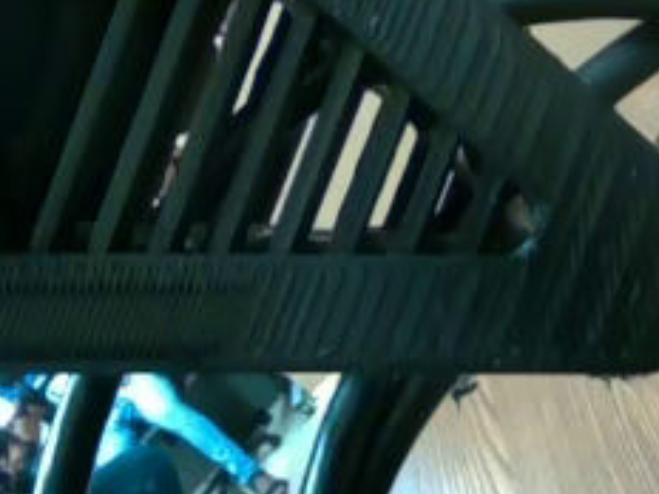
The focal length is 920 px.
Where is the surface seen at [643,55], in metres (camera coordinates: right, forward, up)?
(0.029, 0.084, 0.018)

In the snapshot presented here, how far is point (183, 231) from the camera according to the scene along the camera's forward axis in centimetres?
7.9

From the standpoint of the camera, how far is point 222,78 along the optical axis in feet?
0.26

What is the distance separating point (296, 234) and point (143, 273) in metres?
0.01

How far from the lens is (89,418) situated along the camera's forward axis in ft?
0.33

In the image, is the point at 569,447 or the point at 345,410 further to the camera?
the point at 569,447

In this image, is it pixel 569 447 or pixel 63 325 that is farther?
pixel 569 447

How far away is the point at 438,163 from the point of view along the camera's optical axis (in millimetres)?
76

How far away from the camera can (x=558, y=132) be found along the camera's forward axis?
7.3 cm

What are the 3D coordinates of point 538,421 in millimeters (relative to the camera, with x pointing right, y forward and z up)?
(138, 596, -115)

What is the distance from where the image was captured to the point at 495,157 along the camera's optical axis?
2.90 inches

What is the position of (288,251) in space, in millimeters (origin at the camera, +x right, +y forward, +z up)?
(-3, 77, 0)

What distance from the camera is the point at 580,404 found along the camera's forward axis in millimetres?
569

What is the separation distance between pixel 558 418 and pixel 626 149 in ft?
1.75

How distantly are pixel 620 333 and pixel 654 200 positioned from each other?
0.037 feet

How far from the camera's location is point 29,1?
0.08 metres

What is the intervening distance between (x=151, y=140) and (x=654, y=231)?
0.04m

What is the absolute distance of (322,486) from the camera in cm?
8.5

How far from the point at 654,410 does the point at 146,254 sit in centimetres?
47.5
